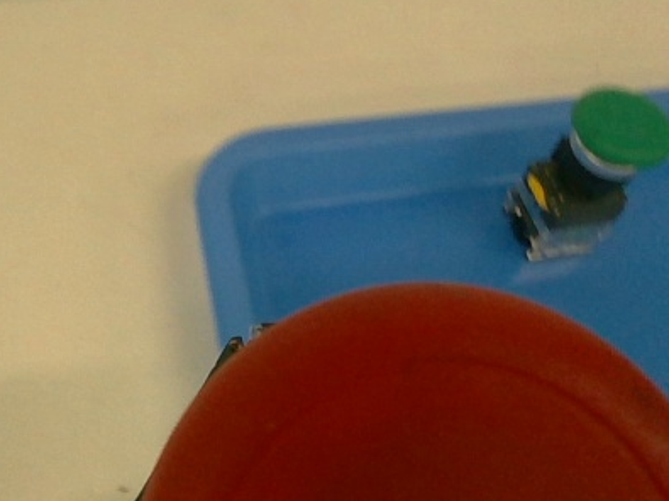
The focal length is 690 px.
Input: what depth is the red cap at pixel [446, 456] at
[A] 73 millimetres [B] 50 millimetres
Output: A
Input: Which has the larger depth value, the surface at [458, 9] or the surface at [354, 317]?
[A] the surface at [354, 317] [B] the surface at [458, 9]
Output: B
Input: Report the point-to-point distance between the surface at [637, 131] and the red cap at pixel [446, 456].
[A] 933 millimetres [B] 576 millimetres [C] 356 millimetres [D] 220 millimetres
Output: D
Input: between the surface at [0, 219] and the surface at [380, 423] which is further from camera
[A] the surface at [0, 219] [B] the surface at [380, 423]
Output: A
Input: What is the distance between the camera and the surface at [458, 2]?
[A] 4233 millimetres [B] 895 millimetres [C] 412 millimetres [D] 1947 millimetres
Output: C
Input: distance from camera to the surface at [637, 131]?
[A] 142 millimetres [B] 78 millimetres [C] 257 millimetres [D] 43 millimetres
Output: C
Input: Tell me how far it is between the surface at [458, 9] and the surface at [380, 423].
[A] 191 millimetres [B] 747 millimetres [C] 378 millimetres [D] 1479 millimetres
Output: C
